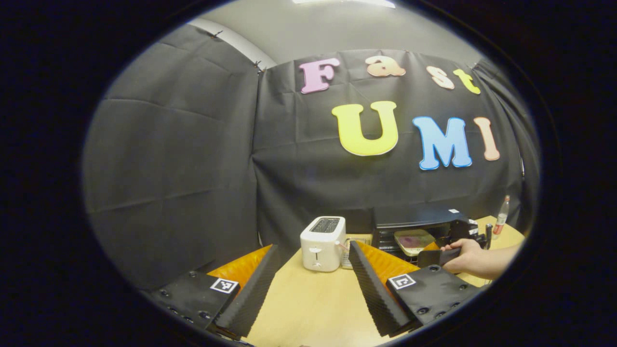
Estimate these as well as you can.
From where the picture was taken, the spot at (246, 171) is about 83.4 cm away.
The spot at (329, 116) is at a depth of 79.8 cm.
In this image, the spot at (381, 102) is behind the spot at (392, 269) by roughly 61.0 cm.
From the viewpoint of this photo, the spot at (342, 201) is 78.6 cm away.
